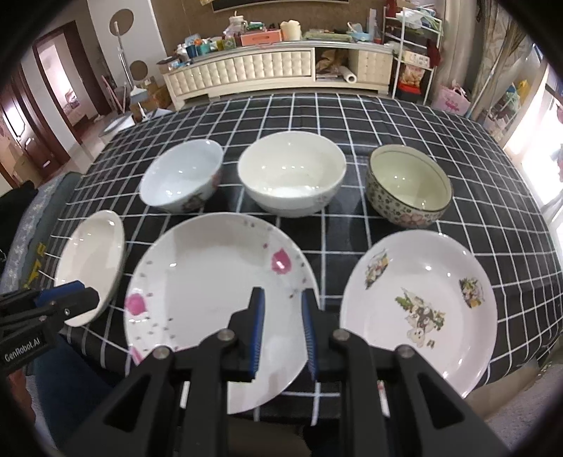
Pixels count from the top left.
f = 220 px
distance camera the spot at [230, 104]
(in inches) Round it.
16 inches

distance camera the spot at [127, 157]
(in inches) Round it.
14 inches

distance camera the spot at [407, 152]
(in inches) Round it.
9 inches

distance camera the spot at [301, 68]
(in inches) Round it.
46 inches

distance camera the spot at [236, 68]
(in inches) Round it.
46 inches

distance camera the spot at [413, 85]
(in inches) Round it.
43 inches

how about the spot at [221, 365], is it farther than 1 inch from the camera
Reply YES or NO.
YES

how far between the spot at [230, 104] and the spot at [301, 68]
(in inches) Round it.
47 inches

